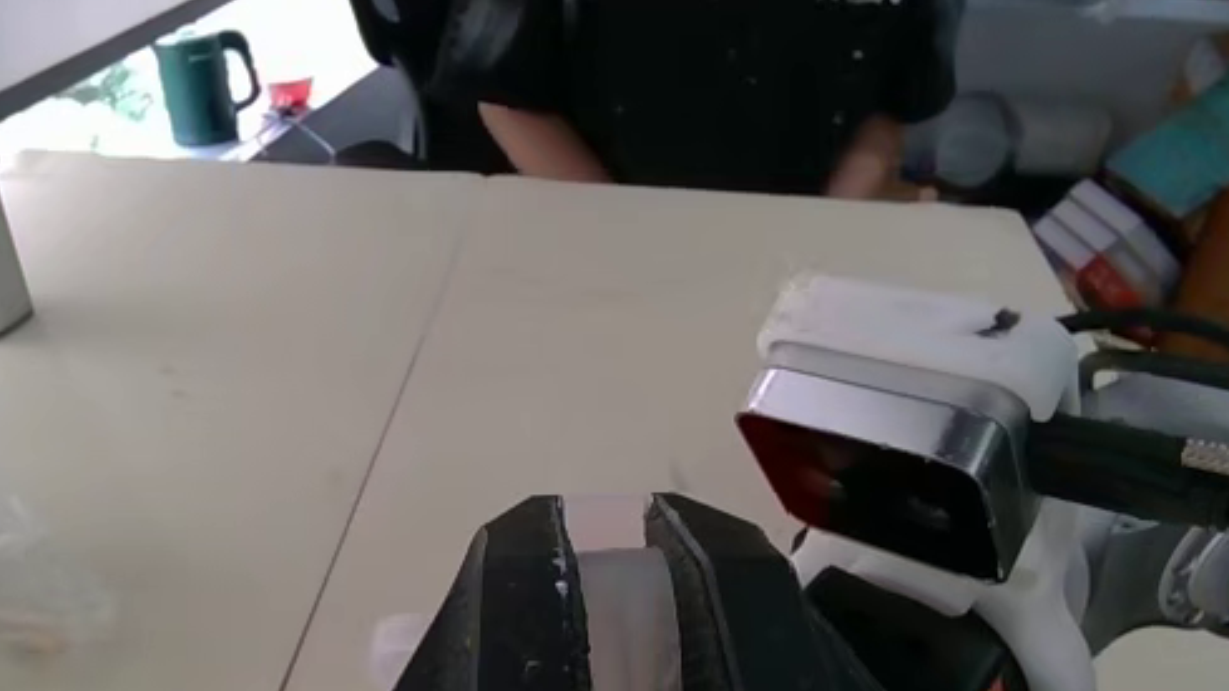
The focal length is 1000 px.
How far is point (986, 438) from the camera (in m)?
0.14
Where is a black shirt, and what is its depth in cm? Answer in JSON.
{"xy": [772, 13], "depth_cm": 90.7}
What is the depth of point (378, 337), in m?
0.56
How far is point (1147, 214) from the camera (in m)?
1.43
